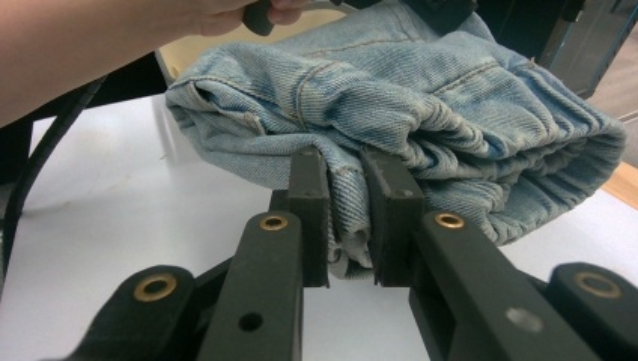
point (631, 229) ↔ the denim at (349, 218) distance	0.32 metres
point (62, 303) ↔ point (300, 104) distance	0.25 metres
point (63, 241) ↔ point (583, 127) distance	0.36 metres
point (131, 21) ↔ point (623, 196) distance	0.47 metres
